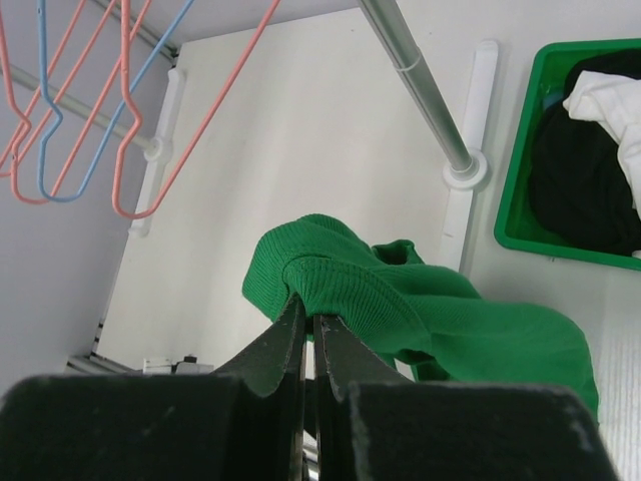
**Question:** How far does the camera sit from the spot at 384,314?
**Answer:** 0.14m

**Question:** How far does the camera sit from the spot at 50,342?
**Answer:** 0.79m

**Question:** How far does the camera sit from the spot at 241,83?
**Answer:** 0.77m

**Question:** How far does the camera sit from the spot at 497,188?
**Answer:** 0.50m

**Question:** How far does the camera sit from the spot at 435,91?
**Answer:** 0.34m

**Question:** How far does the camera sit from the spot at 555,224?
**Answer:** 0.40m

